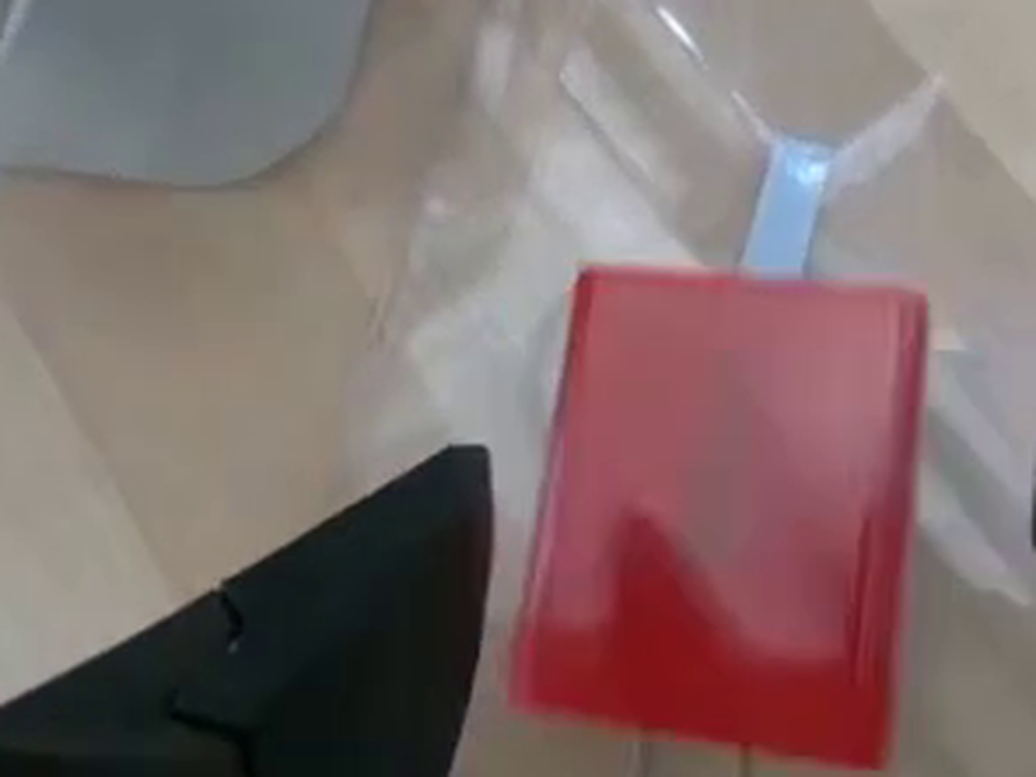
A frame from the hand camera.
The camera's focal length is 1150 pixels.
Q1. Tell me the width of the red block at (722, 512) in the real world.
A1. Best guess: 1.8 inches.

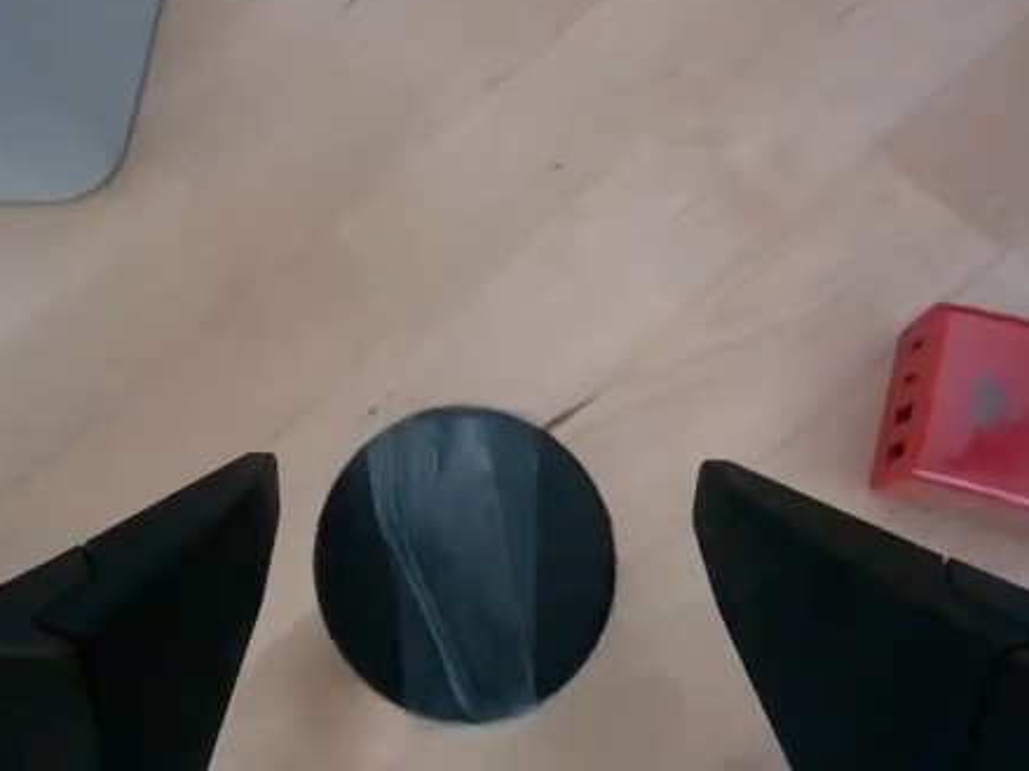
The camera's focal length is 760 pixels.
Q2. Tell me the width of the hourglass at (462, 558) in the real world.
A2. Best guess: 1.8 inches.

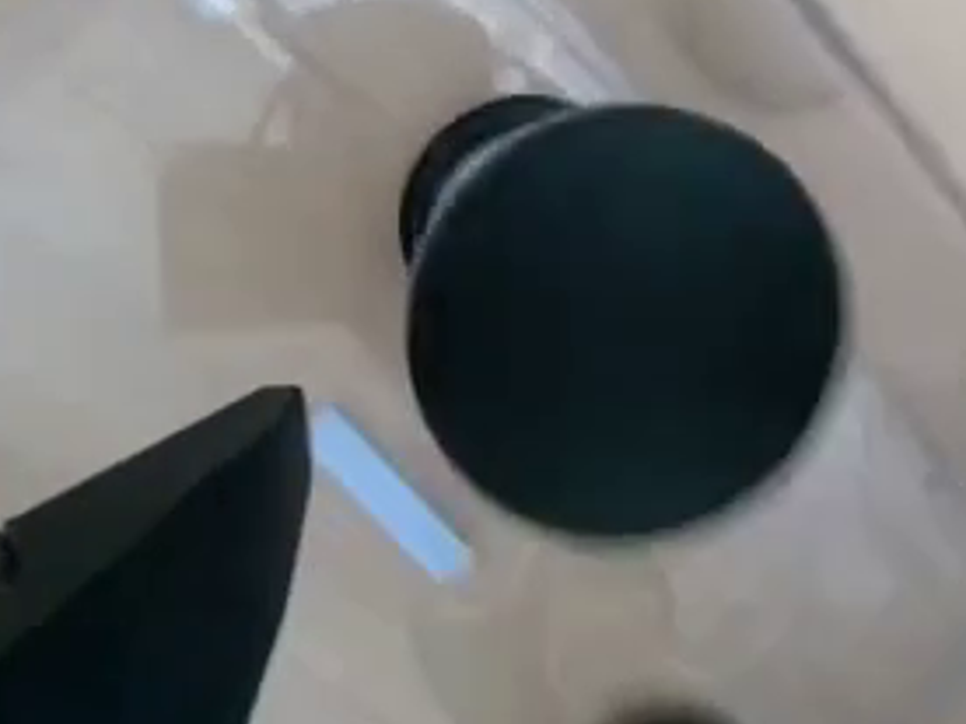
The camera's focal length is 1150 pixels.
Q3. Tell me the width of the black timer at (628, 323) in the real world.
A3. Best guess: 1.8 inches.

